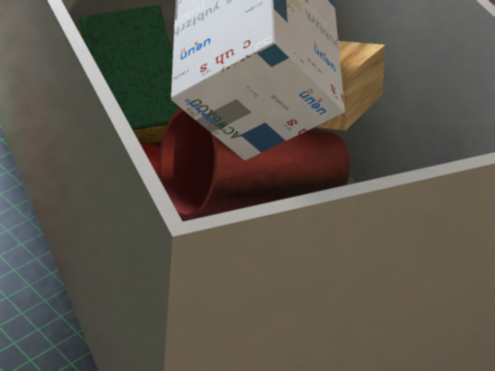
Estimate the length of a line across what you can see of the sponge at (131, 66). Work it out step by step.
Physical span: about 10.0 cm
Edges: (118, 11), (149, 142)
Span in pixels = sqrt((149 - 118)^2 + (142 - 11)^2) = 135 px
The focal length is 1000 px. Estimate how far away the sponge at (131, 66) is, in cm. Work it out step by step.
Distance = focal length * physical span / span in pixels = 1000 * 10.0 / 135 = 74.1 cm
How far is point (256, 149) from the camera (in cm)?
57.6
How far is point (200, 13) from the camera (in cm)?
56.5
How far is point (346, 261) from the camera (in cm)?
49.8
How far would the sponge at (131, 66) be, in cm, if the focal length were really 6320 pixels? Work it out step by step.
Distance = focal length * physical span / span in pixels = 6320 * 10.0 / 135 = 468.1 cm
